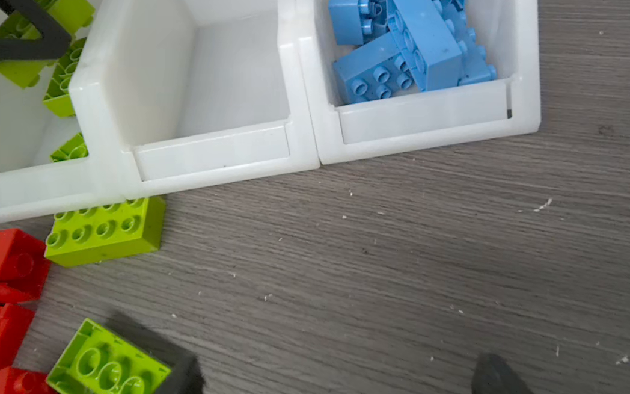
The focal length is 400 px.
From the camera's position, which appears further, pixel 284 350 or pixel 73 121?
pixel 73 121

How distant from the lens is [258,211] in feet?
0.843

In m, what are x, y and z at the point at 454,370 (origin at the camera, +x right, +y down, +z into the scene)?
(0.066, 0.074, 0.195)

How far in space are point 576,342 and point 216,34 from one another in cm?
32.0

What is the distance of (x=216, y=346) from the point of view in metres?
0.229

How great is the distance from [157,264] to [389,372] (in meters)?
0.148

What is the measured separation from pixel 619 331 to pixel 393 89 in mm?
171

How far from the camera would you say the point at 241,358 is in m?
0.223

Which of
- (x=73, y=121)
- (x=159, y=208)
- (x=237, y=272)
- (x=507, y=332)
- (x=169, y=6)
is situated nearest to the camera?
(x=507, y=332)

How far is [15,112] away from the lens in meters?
0.313

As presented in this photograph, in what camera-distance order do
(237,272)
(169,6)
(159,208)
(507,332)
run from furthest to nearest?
(169,6) > (159,208) > (237,272) > (507,332)

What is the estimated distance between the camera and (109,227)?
25.0 centimetres

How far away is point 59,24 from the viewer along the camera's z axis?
24.0 cm

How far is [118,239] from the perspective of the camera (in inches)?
9.84

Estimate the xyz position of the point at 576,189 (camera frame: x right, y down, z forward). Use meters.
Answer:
(0.144, -0.004, 0.214)

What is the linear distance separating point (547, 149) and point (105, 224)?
10.42 inches

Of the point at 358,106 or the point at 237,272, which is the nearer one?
the point at 358,106

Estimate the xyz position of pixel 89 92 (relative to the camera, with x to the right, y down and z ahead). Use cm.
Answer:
(-12.3, -5.5, 22.6)

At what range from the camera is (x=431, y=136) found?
0.212m

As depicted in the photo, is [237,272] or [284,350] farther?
[237,272]

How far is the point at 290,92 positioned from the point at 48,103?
8.64 inches

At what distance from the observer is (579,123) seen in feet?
0.751

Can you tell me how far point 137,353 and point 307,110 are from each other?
0.144 meters
